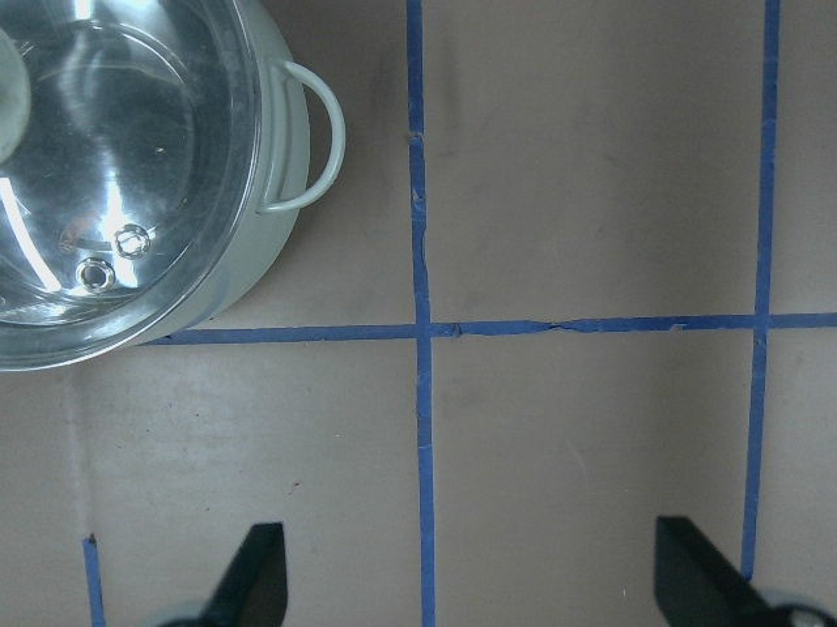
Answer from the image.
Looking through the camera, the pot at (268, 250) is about 32.9 cm away.
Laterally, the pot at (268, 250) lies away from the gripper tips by 9.5 cm left.
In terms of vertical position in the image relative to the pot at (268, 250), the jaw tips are further down.
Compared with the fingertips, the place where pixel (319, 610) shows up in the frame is lower.
